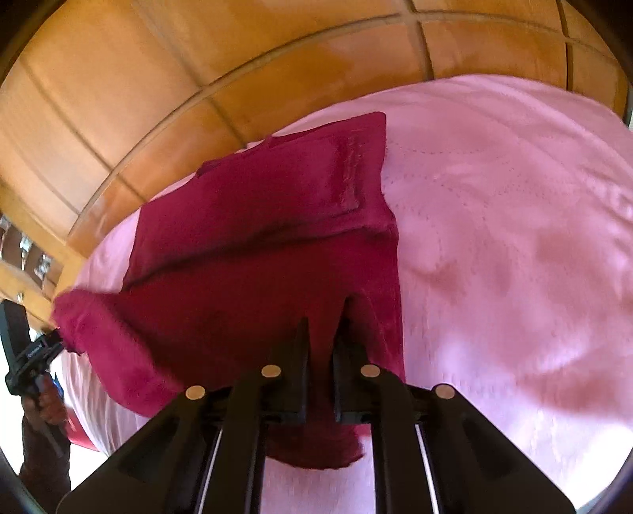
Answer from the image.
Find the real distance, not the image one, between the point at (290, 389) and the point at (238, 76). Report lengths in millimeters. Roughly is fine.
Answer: 457 mm
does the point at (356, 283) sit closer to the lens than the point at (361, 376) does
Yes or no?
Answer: no
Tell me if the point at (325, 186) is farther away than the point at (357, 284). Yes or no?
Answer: yes
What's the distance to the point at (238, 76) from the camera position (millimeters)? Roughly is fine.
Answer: 313 mm
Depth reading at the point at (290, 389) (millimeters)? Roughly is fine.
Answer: 65 mm
